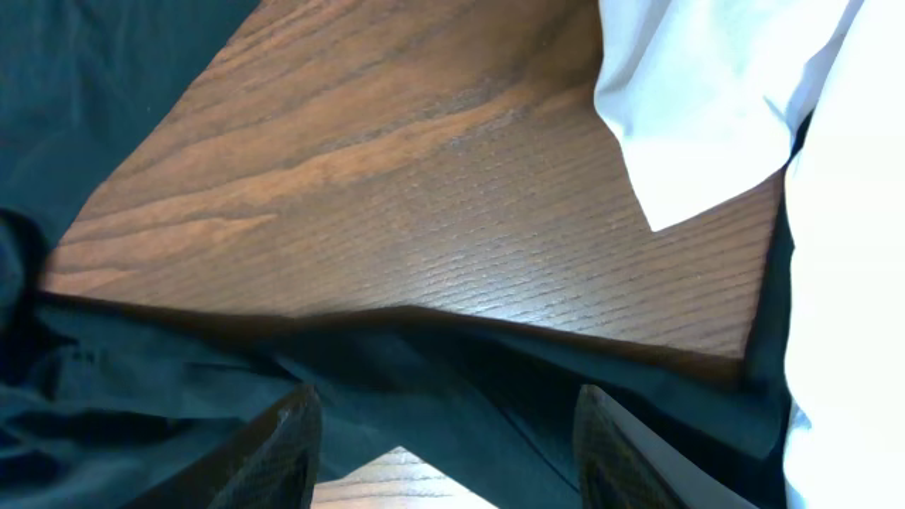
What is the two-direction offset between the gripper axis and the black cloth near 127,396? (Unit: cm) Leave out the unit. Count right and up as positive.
[-19.2, -12.0]
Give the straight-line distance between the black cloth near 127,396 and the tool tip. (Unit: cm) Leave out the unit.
26.5
